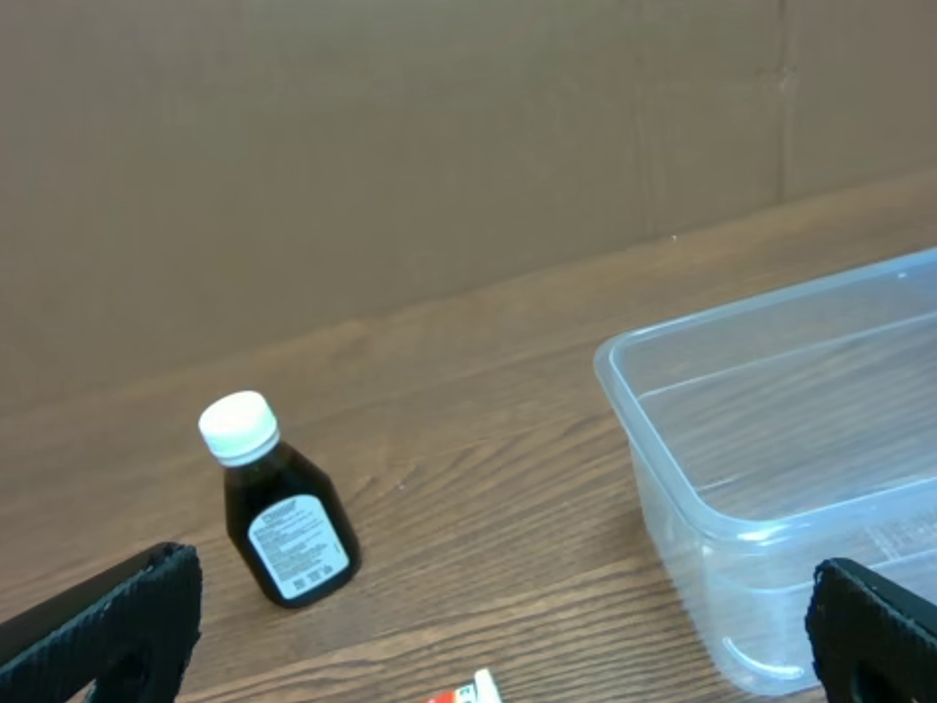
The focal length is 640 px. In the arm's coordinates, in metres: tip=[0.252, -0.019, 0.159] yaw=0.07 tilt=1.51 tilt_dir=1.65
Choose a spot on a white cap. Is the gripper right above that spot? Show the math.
White cap: at (236, 421)
Spot straight below the gripper: below the picture
Error right in the picture ≈ -0.130 m
Error up in the picture ≈ 0.159 m
Picture right, in the arm's axes = (cos(yaw), sin(yaw)) = (cos(0.07), sin(0.07)) = (0.998, 0.070)
Picture up, in the arm's axes = (-sin(yaw), cos(yaw)) = (-0.070, 0.998)
Move = error right × picture right + error up × picture up = -0.130 × (0.998, 0.070) + 0.159 × (-0.070, 0.998) = (-0.141, 0.150) m
New position = tip + move = (0.252, -0.019) + (-0.141, 0.150) = (0.111, 0.131) m
Distance to move = √((-0.141)² + 0.150²) = 0.206 m
Lined up (within 0.02 m)? 0.206 ≥ 0.02, so no
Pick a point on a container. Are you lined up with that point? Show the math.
Container: at (829, 444)
Spot straight below the gripper: below the picture
Error right in the picture ≈ 0.144 m
Error up in the picture ≈ 0.203 m
Picture right, in the arm's axes = (cos(yaw), sin(yaw)) = (cos(0.07), sin(0.07)) = (0.998, 0.070)
Picture up, in the arm's axes = (-sin(yaw), cos(yaw)) = (-0.070, 0.998)
Move = error right × picture right + error up × picture up = 0.144 × (0.998, 0.070) + 0.203 × (-0.070, 0.998) = (0.130, 0.213) m
New position = tip + move = (0.252, -0.019) + (0.130, 0.213) = (0.382, 0.194) m
Distance to move = √(0.130² + 0.213²) = 0.250 m
Lined up (within 0.02 m)? 0.250 ≥ 0.02, so no
